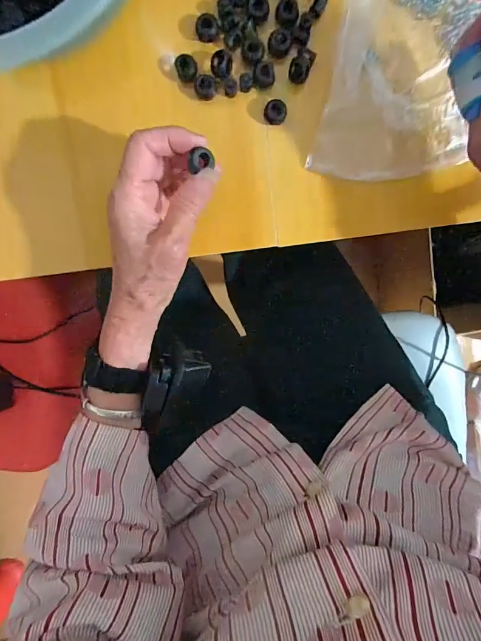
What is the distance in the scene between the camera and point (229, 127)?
289 mm

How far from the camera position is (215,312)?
407 mm

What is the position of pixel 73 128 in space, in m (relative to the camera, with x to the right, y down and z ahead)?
(-0.137, -0.157, 0.294)

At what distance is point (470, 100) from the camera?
0.220 meters

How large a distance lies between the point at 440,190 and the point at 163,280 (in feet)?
0.767

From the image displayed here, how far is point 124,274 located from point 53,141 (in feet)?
0.499

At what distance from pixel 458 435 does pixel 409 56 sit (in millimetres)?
433

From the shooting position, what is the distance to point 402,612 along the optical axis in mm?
188

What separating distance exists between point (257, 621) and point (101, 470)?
0.454ft

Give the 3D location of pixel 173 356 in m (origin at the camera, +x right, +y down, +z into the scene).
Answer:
(-0.071, 0.038, 0.381)

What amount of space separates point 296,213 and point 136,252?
14.3 cm

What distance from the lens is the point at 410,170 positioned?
0.955 feet

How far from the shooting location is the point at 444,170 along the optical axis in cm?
28.8

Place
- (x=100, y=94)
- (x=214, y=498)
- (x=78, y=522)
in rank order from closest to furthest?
1. (x=78, y=522)
2. (x=100, y=94)
3. (x=214, y=498)

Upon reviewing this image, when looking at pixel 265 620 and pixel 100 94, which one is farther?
pixel 100 94

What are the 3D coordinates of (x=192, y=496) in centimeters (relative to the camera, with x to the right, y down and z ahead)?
(-4.6, 16.9, 34.4)

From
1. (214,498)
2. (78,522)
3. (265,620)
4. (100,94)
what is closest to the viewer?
(265,620)

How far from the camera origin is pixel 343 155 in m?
0.286

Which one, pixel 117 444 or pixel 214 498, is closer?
pixel 117 444

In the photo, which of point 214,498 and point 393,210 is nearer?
point 393,210

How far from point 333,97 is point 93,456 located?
12.63 inches

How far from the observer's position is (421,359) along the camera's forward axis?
0.446 m

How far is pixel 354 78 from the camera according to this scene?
0.268 metres
